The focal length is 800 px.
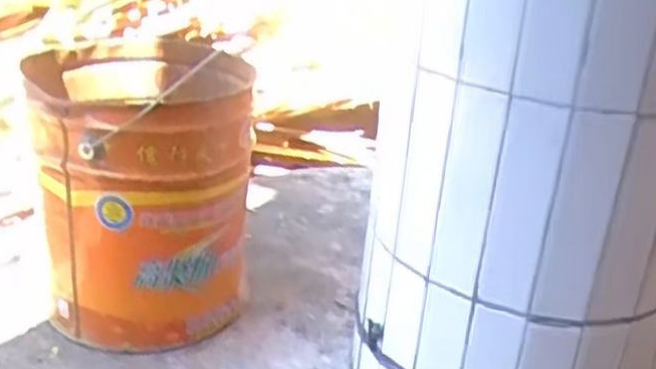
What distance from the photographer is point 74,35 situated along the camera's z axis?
247.3cm

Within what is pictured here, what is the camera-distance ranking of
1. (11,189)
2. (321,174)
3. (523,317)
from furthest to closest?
1. (11,189)
2. (321,174)
3. (523,317)

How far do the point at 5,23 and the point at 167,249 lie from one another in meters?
1.689

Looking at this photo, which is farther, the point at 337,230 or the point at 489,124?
the point at 337,230

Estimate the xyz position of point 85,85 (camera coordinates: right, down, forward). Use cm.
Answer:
(-35.7, -14.5, 118.0)

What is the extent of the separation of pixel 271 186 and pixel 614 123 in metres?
0.944

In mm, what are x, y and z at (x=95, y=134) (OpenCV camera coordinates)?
(-275, -59, 945)

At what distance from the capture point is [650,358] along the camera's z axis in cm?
80.0

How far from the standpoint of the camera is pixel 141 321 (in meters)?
1.033

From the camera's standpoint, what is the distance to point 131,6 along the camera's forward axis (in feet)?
8.379

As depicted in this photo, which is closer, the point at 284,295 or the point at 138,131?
the point at 138,131

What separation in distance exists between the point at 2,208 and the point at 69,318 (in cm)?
112.6

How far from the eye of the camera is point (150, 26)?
2.644 m

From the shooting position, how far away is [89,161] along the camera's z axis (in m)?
0.959

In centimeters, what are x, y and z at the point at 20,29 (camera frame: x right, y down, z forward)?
(-93.5, -47.1, 243.3)

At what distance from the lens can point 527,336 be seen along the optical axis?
78.9 cm

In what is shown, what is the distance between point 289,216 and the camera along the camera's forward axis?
1.473 m

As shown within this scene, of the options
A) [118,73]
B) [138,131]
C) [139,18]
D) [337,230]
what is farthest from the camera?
[139,18]

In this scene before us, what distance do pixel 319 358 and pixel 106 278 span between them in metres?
0.296

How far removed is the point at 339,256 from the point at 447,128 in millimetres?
524

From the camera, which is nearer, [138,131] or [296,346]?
[138,131]

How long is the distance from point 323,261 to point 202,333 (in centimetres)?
31.0

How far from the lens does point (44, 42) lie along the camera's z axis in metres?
2.391
